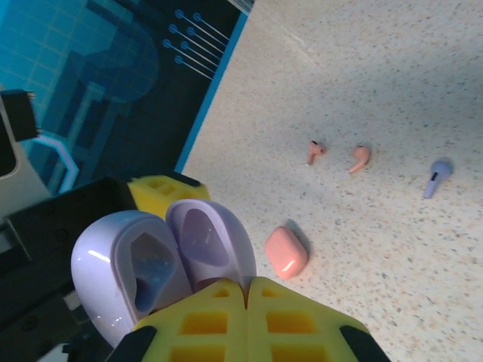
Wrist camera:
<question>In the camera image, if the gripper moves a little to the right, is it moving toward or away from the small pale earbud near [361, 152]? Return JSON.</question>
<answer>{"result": "toward"}</answer>
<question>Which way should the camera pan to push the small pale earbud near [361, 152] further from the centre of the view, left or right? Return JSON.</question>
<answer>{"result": "left"}</answer>
